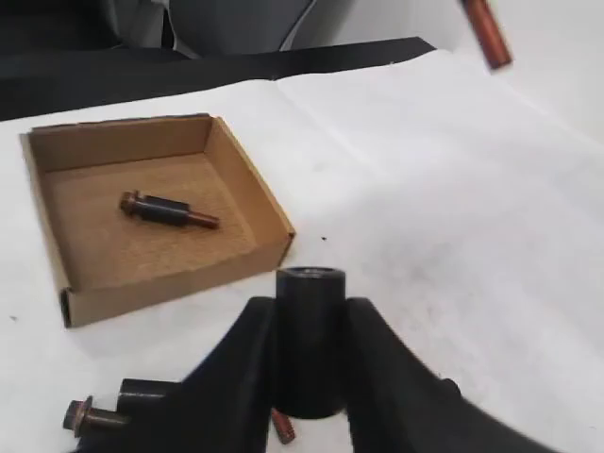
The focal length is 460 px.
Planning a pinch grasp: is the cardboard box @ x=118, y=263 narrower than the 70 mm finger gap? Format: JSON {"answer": false}
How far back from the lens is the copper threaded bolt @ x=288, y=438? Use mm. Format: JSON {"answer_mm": 267}
